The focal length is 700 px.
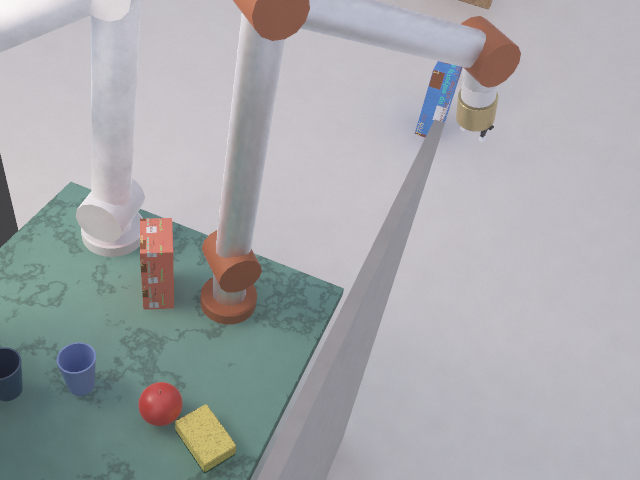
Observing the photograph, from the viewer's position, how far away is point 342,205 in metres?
2.73

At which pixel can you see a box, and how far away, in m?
(157,263), 1.388 m

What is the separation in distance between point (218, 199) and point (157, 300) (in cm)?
122.3

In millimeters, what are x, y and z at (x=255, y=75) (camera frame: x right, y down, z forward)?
(-100, -255, 1091)

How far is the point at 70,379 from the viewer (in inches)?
50.09

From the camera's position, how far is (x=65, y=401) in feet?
4.31

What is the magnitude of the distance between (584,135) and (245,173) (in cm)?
252.2

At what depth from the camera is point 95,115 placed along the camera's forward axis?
4.384ft

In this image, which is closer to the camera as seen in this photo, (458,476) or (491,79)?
(491,79)

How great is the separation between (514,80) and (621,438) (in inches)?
78.76

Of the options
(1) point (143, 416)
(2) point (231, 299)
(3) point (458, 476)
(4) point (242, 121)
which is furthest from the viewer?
(3) point (458, 476)

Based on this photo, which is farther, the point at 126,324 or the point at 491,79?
the point at 126,324

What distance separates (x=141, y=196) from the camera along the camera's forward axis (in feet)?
5.16

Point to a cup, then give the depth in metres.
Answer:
(78,362), 1.329 metres

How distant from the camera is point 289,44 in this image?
3513mm

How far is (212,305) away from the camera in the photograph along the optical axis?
57.98 inches

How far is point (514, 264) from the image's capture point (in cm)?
263.4

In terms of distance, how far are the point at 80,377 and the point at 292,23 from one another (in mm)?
729

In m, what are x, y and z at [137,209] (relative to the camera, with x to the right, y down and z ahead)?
(-0.407, -0.068, 1.568)
